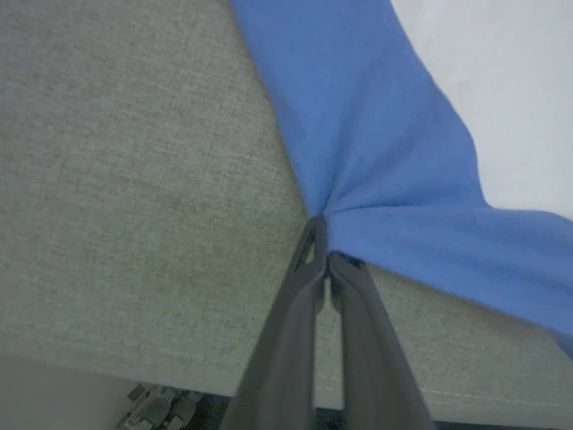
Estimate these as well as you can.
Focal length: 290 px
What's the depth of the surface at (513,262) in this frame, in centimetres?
13.4 centimetres
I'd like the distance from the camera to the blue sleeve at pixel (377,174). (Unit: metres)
0.125 metres
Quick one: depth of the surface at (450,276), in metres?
0.131 metres
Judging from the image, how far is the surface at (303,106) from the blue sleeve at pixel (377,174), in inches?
1.7 inches
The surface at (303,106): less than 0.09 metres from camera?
no
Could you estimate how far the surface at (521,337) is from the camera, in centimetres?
15.4 centimetres
